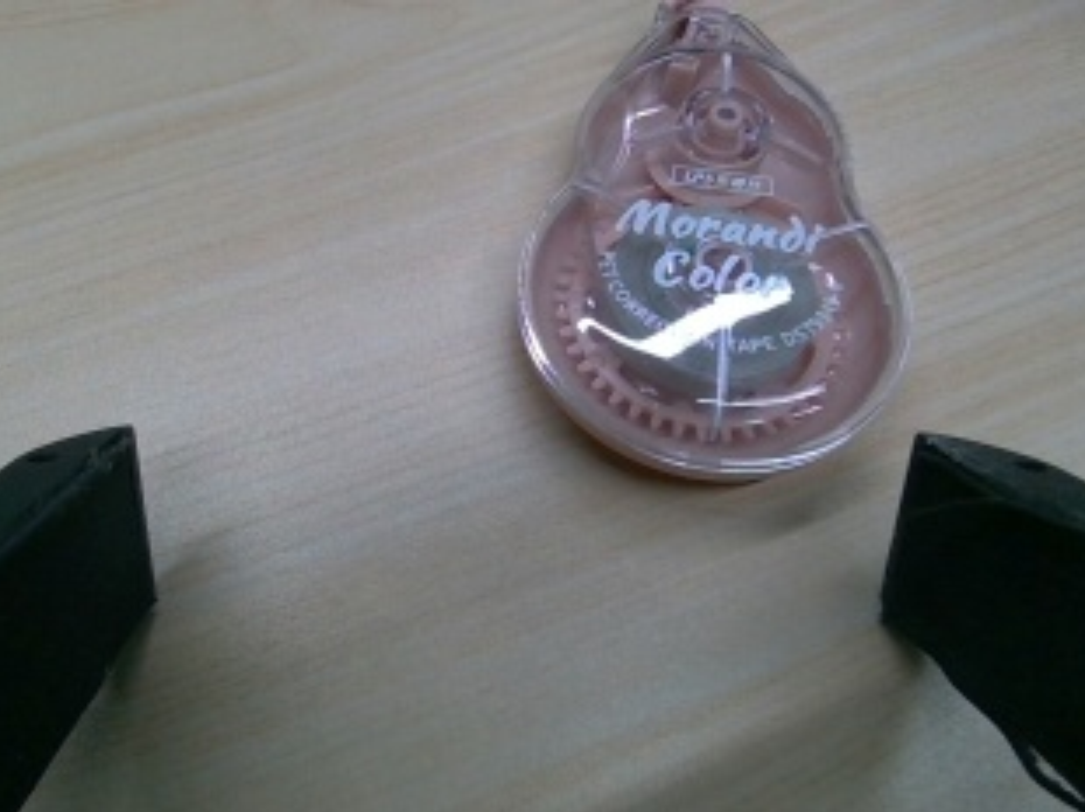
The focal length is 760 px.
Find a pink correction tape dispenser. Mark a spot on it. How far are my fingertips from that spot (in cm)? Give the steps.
Where the fingertips would meet: pixel (513, 470), depth ≈ 11.4 cm
Pink correction tape dispenser: pixel (712, 299), depth ≈ 10.0 cm
Forward = object depth - fingertip depth = 10.0 - 11.4 = -1.4 cm
Right of the fingertips ≈ 2.5 cm
Down from the fingertips ≈ -2.3 cm
Straight-line distance = sqrt(forward^2 + right^2 + down^2) = sqrt((-1.4)^2 + 2.5^2 + (-2.3)^2) = 3.7 cm
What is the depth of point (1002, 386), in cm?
10.9
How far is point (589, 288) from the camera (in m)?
0.104
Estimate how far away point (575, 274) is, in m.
0.106
